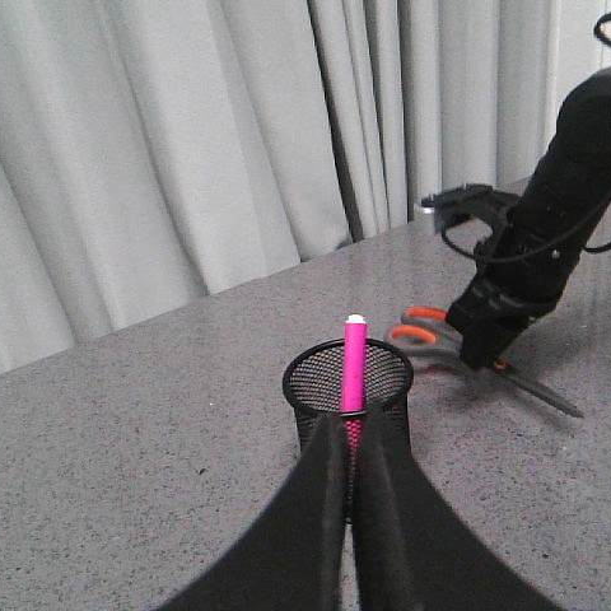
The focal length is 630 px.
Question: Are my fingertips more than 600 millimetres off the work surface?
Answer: no

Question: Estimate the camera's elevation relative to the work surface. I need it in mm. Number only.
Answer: 347

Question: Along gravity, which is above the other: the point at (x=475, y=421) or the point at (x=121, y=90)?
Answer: point at (x=121, y=90)

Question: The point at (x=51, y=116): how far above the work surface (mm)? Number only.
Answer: 233

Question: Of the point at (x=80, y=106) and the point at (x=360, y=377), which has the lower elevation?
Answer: point at (x=360, y=377)

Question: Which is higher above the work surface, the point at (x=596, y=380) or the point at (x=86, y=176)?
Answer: point at (x=86, y=176)

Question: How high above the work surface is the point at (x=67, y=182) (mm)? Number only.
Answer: 169

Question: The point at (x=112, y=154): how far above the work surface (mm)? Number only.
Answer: 187

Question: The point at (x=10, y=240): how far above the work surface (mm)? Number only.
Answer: 132

